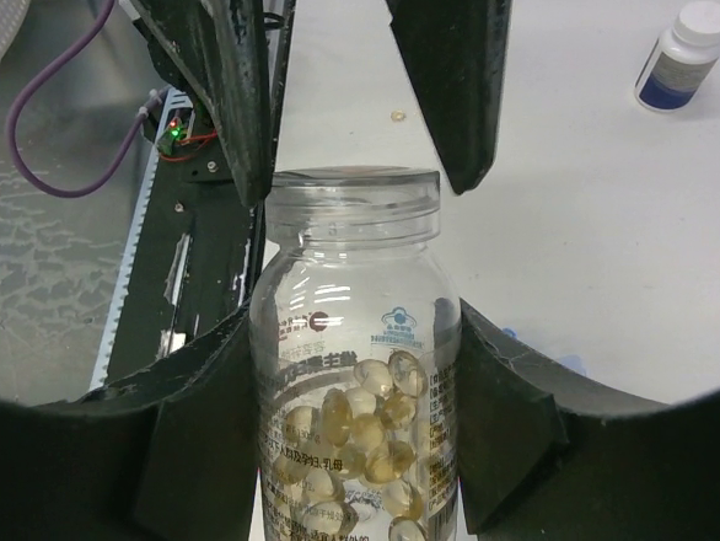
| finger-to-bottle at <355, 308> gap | 59 millimetres |
